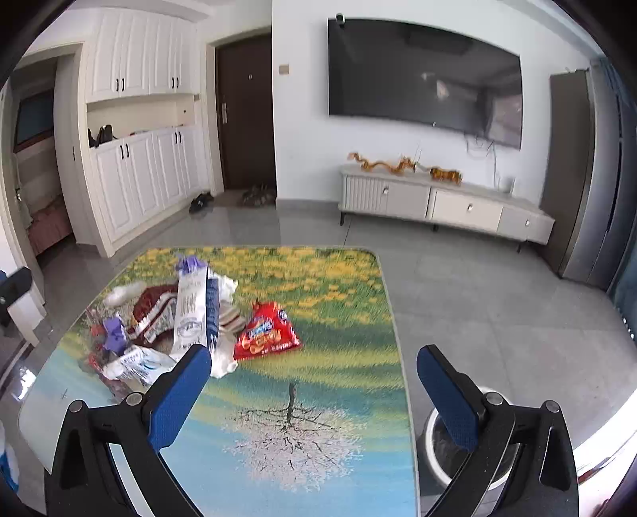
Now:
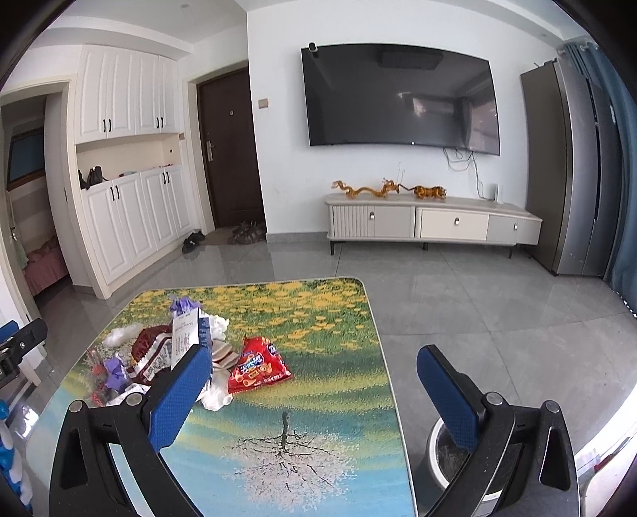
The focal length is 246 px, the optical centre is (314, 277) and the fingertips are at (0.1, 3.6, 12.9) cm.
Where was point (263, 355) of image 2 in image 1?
[273, 322]
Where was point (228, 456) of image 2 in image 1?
[230, 428]
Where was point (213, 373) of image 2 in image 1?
[219, 338]
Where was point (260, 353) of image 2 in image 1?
[271, 319]
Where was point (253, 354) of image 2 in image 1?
[263, 319]
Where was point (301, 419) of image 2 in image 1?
[308, 392]
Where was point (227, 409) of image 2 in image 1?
[231, 377]
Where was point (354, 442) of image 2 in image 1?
[362, 420]
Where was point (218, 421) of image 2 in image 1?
[221, 389]
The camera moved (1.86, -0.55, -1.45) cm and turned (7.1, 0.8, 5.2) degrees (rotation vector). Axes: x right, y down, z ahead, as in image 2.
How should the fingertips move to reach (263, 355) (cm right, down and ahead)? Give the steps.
In image 1: (273, 322)
Lens distortion: too large to triangulate
Estimated depth ≈ 30.4 cm
Right of the camera ≈ -6.6 cm
Down from the camera ≈ 10.3 cm
Offset = (right, down, depth) − fingertips = (-6.6, 10.3, 30.4) − (0.1, 3.6, 12.9) = (-6.7, 6.7, 17.5) cm
Would closing now pinch that exact spot? no
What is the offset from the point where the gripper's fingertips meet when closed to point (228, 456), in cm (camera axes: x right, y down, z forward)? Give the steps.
In image 1: (230, 428)
Lens distortion: too large to triangulate
Estimated depth ≈ 20.2 cm
Right of the camera ≈ -9.3 cm
Down from the camera ≈ 19.6 cm
Offset = (right, down, depth) − fingertips = (-9.3, 19.6, 20.2) − (0.1, 3.6, 12.9) = (-9.4, 16.0, 7.3) cm
Would closing now pinch that exact spot? no
